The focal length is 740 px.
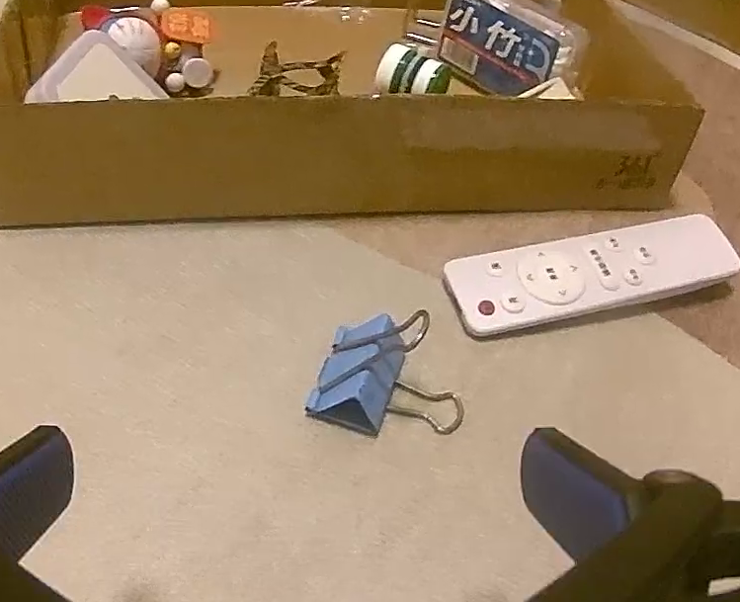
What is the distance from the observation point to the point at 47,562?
209mm

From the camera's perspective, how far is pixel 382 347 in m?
0.264

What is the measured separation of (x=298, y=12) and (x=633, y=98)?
8.79 inches

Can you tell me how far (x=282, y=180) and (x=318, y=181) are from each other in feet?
0.052

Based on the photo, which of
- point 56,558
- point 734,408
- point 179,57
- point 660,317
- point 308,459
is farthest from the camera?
point 179,57

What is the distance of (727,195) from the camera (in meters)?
0.392

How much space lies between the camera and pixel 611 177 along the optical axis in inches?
13.57

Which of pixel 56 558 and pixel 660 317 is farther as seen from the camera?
pixel 660 317

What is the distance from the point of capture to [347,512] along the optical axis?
0.783 feet

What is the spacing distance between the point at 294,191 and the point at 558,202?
0.130 m

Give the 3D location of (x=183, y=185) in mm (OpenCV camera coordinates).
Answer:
(-78, -48, 300)

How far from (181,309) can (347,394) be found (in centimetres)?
8.0

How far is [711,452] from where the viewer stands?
0.273 meters

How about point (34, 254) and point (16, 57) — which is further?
point (16, 57)

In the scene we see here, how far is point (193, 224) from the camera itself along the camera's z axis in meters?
0.318

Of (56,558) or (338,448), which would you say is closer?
(56,558)

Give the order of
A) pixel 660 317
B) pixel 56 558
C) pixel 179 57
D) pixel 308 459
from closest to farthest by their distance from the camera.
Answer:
pixel 56 558 < pixel 308 459 < pixel 660 317 < pixel 179 57

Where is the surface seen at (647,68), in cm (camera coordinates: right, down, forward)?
(15.1, -12.2, 36.3)

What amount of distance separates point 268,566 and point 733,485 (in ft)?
0.599

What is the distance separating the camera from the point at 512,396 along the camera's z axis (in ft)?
0.918

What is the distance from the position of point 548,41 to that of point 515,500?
24.6cm

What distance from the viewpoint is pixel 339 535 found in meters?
0.233

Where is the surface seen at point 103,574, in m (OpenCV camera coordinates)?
(-0.082, 0.087, 0.210)
